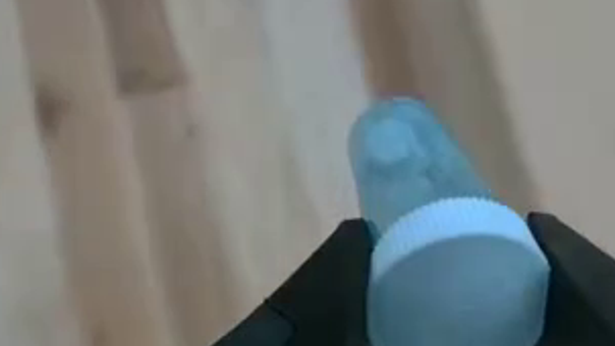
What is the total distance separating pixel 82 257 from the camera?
1.162 feet

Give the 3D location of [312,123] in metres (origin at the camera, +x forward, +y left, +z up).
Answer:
(0.355, -0.004, 0.027)

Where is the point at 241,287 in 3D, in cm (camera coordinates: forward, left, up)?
(34.9, 3.3, -5.9)

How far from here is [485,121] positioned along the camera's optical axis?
35.0cm

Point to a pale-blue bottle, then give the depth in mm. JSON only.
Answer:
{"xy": [436, 265], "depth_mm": 85}

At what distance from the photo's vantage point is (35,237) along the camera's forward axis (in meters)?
0.356

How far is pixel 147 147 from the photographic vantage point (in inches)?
14.09

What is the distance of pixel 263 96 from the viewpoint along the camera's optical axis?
357mm

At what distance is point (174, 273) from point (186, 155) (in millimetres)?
61

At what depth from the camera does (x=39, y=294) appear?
1.159 feet

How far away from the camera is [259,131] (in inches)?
14.01

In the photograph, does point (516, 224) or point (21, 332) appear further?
point (21, 332)

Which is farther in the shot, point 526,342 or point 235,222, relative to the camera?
point 235,222

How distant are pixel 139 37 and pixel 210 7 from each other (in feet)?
0.137

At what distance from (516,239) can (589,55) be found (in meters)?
0.306

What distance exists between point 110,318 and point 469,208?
11.79 inches

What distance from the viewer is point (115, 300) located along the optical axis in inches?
13.83
